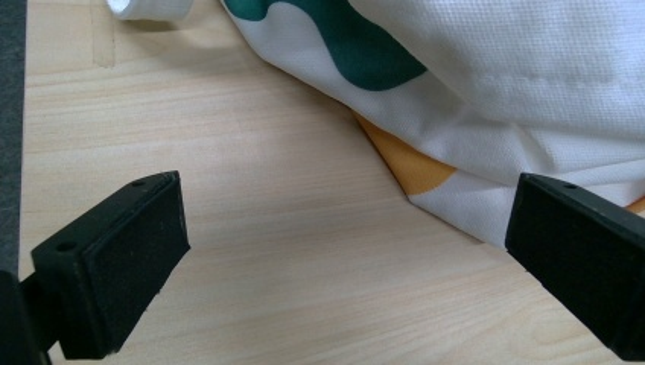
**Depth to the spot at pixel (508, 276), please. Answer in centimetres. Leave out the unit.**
15.7

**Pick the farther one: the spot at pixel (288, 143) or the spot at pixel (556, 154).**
spot at pixel (288, 143)

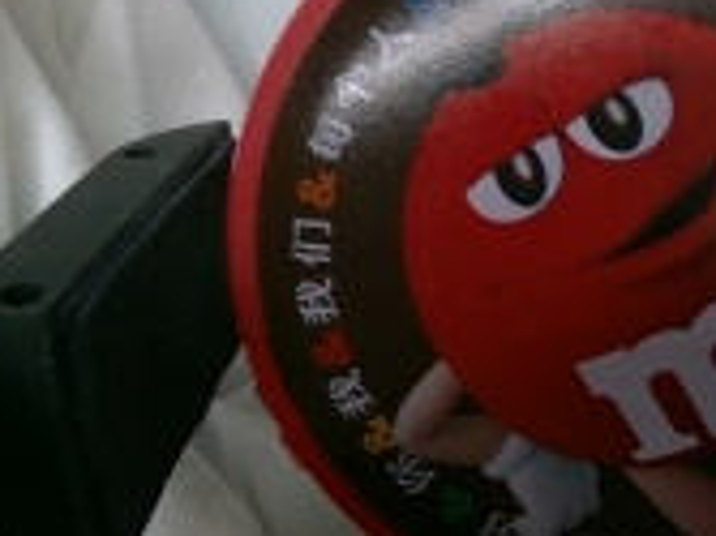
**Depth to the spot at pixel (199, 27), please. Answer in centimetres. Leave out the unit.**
14.7

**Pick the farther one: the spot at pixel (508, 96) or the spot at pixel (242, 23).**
spot at pixel (242, 23)

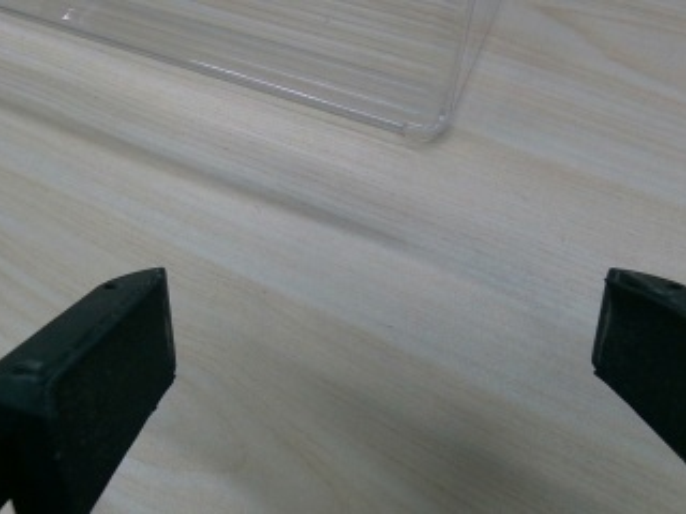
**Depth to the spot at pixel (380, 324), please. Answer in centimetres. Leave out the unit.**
14.2

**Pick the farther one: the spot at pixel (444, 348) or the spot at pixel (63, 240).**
spot at pixel (63, 240)

